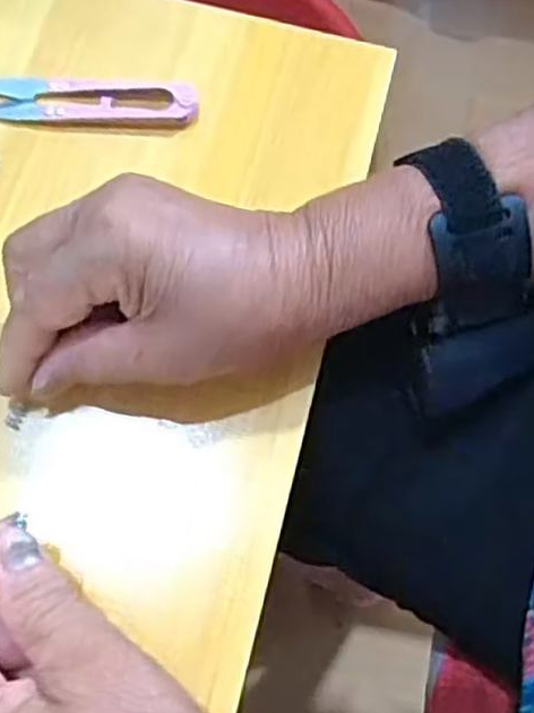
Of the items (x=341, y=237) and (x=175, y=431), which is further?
(x=175, y=431)

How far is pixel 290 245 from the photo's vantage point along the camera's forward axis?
303mm

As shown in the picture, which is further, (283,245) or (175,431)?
(175,431)

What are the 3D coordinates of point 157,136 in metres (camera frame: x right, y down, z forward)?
(-0.049, -0.100, 0.380)

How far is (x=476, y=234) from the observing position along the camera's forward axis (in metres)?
0.299

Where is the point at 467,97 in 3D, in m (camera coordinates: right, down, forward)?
(0.242, -0.312, 1.000)

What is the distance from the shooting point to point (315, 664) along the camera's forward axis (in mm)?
803

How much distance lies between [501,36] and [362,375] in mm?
848

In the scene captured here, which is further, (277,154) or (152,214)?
(277,154)

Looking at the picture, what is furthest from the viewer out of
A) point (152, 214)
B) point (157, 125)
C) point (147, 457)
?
point (157, 125)

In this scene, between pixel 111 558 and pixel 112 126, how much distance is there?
0.188 meters

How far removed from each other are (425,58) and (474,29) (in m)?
0.087

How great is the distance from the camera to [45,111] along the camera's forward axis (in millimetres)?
381

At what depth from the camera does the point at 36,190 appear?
0.371 m

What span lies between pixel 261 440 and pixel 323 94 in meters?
0.168

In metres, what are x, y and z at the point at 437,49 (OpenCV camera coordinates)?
(0.210, -0.380, 1.025)

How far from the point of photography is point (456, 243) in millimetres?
300

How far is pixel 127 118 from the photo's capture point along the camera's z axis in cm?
38.0

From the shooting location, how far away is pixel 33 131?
0.378m

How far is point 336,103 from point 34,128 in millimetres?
139

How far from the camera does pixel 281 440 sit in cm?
34.2

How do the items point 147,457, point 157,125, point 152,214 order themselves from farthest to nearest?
1. point 157,125
2. point 147,457
3. point 152,214

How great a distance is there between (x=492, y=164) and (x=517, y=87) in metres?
0.784
